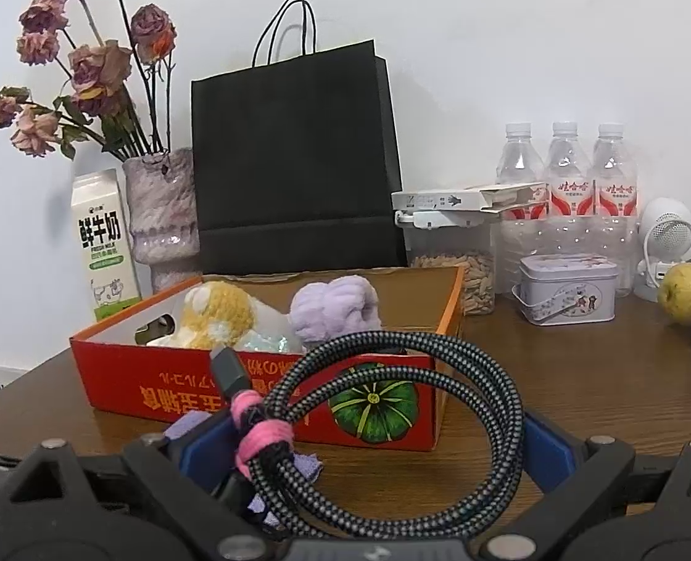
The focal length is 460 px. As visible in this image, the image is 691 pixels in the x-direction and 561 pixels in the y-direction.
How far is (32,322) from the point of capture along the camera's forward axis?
0.87 meters

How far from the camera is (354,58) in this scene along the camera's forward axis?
0.46 m

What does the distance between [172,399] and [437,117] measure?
0.47 m

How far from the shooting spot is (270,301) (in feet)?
1.78

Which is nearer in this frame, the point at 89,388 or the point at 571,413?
the point at 571,413

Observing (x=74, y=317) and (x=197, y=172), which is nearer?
(x=197, y=172)

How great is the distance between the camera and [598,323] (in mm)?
440

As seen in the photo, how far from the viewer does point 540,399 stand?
0.32 m

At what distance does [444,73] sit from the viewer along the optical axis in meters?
0.55

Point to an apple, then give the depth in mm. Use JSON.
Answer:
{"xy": [683, 292], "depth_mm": 374}

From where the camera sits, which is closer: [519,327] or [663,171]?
[519,327]

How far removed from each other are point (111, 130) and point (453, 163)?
47.4cm

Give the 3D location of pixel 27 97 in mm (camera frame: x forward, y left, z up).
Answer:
(551, 504, 292)

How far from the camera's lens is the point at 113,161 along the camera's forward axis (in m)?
0.71

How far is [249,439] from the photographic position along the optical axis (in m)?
0.12

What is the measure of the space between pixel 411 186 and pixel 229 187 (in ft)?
0.78

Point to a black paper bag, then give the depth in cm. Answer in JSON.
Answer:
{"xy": [294, 161], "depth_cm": 51.8}

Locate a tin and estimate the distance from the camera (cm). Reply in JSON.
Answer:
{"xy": [566, 288], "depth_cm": 44.6}

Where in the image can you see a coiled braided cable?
(395, 428)

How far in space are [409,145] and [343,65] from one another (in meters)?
0.16

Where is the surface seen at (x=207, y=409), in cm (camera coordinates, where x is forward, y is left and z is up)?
(32.4, 10.4, -9.5)
